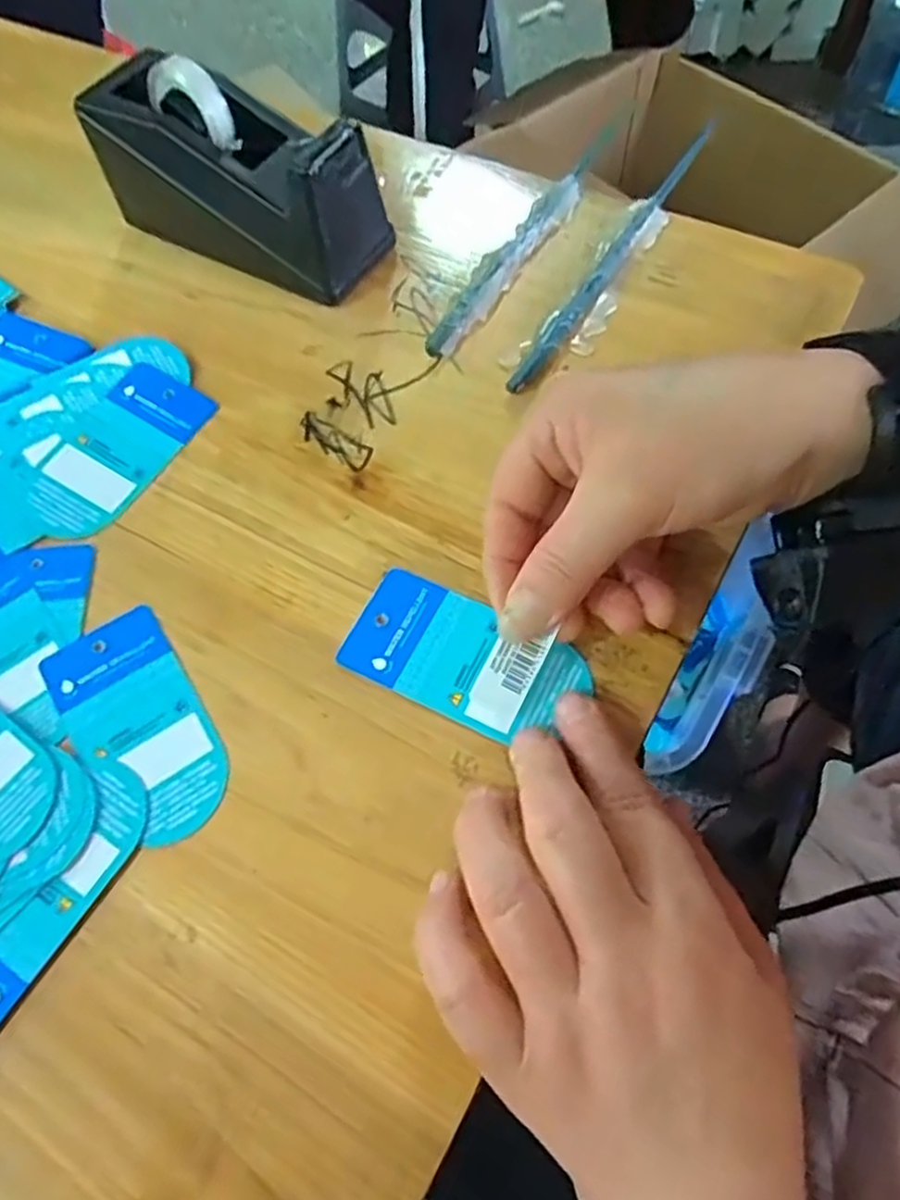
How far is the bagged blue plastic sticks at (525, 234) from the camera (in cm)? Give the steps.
Endpoints: (617, 122), (429, 357)
Real size ≈ 15.9 cm
Apparent size = √((617 − 429)² + (357 − 122)²) = 301 px
Focal length ≈ 720 px
Distance from the camera = focal length × real size / apparent size = 720 × 15.9 / 301 = 38.0 cm
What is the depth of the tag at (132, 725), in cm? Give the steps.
Endpoints: (83, 635), (191, 836)
Real size ≈ 8.5 cm
Apparent size = √((191 − 83)² + (836 − 635)²) = 228 px
Distance from the camera = focal length × real size / apparent size = 720 × 8.5 / 228 = 26.8 cm
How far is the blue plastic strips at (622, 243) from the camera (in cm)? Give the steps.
Endpoints: (710, 134), (506, 388)
Real size ≈ 16.7 cm
Apparent size = √((710 − 506)² + (388 − 134)²) = 326 px
Distance from the camera = focal length × real size / apparent size = 720 × 16.7 / 326 = 36.9 cm
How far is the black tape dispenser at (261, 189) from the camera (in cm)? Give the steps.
Endpoints: (74, 106), (394, 237)
Real size ≈ 17.4 cm
Apparent size = √((394 − 74)² + (237 − 106)²) = 346 px
Distance from the camera = focal length × real size / apparent size = 720 × 17.4 / 346 = 36.2 cm
